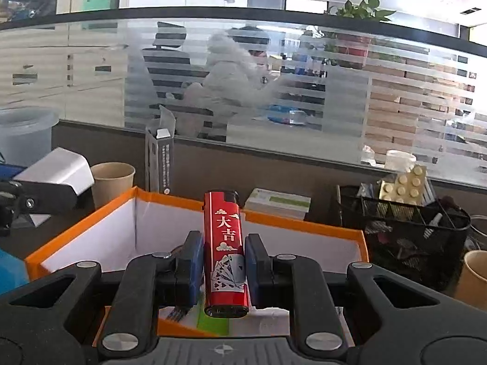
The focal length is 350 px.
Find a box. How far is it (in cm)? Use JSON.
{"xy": [265, 201], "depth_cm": 51.6}
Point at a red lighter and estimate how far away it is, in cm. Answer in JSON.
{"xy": [227, 299], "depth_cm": 10.9}
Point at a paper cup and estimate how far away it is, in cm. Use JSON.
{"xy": [477, 278], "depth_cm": 28.7}
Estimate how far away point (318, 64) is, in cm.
48.3
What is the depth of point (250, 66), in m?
0.52
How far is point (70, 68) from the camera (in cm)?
62.2
